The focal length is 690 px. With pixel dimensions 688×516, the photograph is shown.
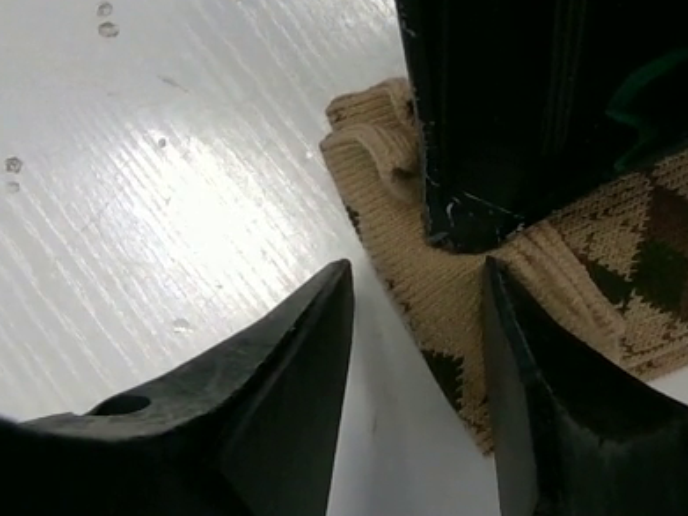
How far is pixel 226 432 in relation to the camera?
74 millimetres

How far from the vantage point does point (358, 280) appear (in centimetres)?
16.1

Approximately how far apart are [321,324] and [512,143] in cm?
4.5

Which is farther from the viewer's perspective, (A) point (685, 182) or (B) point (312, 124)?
(B) point (312, 124)

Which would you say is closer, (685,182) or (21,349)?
(685,182)

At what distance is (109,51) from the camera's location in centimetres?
16.9

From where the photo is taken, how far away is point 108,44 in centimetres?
16.9

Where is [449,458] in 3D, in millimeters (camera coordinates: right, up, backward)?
(24, -45, -159)

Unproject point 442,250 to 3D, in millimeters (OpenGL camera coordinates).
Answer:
(21, 2, -146)

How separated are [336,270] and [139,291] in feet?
0.171

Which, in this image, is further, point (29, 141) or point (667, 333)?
point (29, 141)

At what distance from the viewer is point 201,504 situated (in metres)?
0.068

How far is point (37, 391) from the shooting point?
17.2cm

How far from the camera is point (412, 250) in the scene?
0.149m

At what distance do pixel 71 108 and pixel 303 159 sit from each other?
0.057m

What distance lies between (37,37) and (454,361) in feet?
0.407

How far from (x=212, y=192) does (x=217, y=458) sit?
4.03 inches

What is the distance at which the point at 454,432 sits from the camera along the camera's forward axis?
0.159m

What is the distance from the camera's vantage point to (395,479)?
0.161 metres

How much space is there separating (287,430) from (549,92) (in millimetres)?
64

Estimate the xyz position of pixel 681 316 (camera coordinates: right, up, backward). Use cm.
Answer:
(7.2, -1.3, -14.2)
